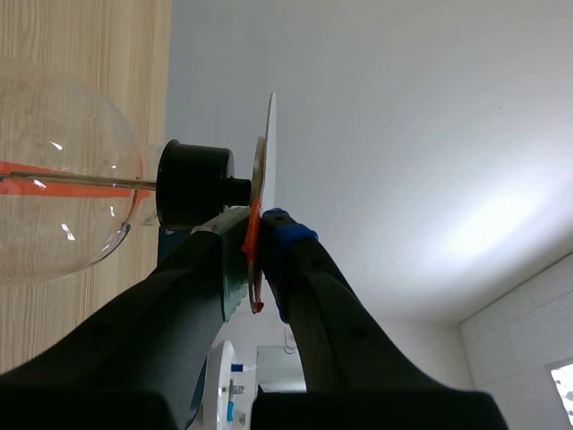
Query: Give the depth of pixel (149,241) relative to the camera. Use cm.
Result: 48.1
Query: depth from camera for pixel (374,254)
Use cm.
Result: 194.1
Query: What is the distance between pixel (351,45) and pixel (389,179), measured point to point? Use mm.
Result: 612
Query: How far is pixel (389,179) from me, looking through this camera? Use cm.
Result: 140.6
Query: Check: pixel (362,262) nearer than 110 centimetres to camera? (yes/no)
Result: No.
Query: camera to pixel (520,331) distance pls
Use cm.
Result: 219.4
